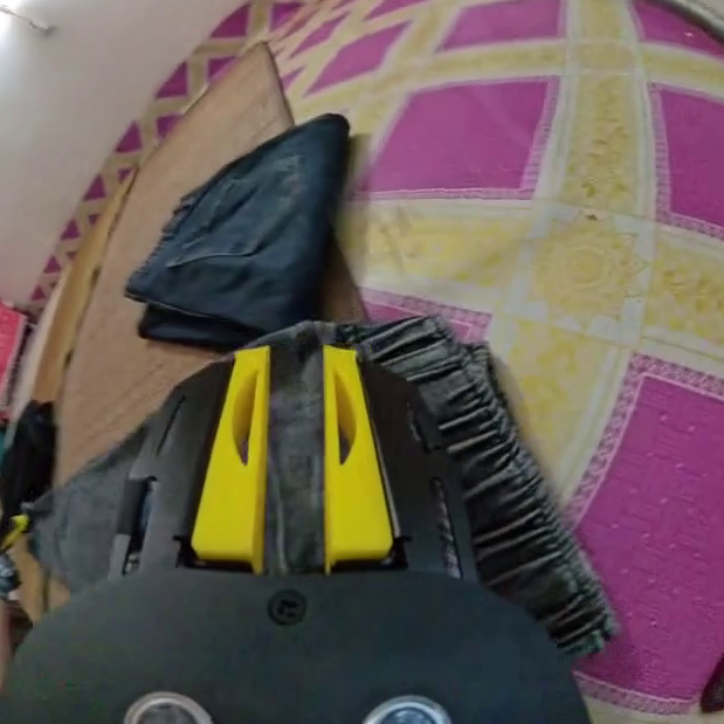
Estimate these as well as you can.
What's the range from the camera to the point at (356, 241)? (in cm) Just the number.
25.9
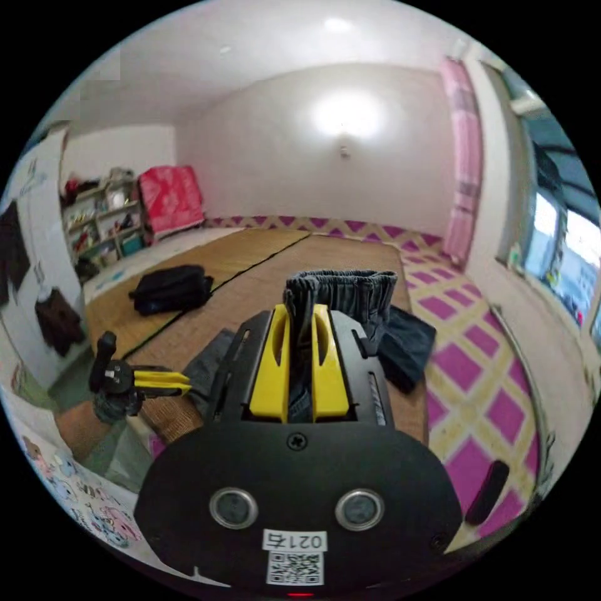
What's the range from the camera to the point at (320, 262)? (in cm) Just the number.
97.0
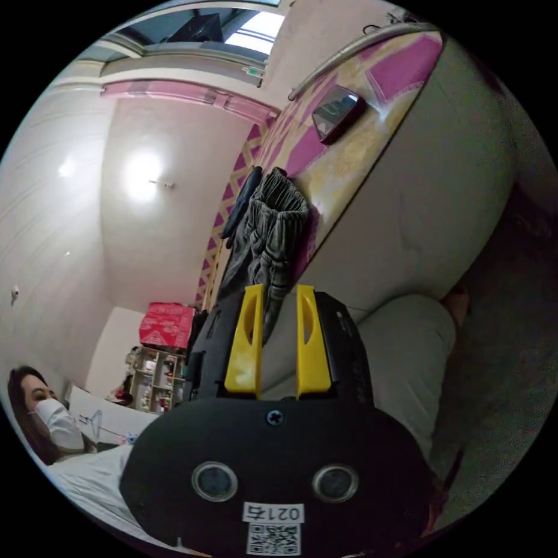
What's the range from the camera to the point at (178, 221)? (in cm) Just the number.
176.7
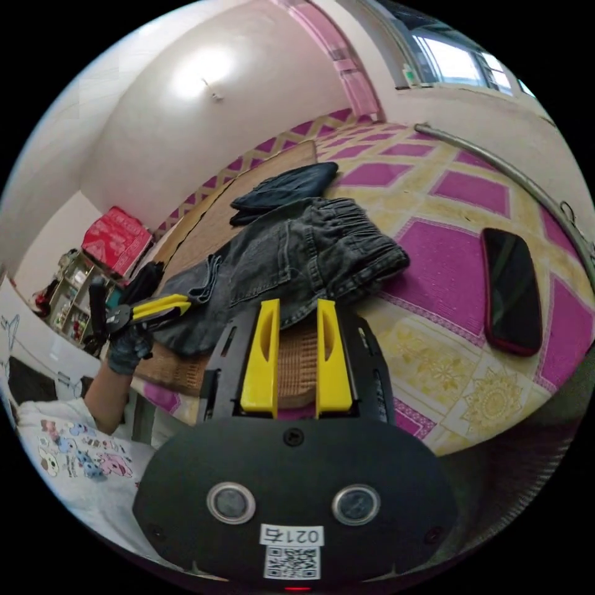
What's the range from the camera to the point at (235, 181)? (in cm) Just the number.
121.3
